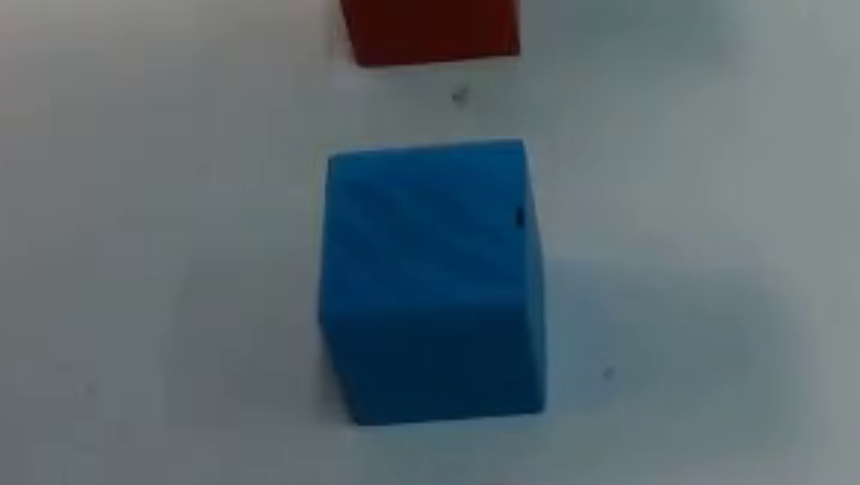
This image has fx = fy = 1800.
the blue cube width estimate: 2.0 inches
